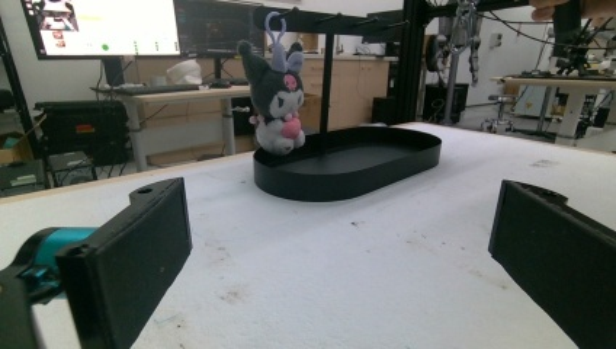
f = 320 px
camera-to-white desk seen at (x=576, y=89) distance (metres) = 1.704
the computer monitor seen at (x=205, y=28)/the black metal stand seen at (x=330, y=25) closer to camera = black metal stand
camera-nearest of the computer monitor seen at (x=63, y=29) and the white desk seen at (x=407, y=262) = white desk
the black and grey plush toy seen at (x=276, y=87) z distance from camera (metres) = 0.353
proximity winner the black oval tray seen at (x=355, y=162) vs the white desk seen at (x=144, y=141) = black oval tray
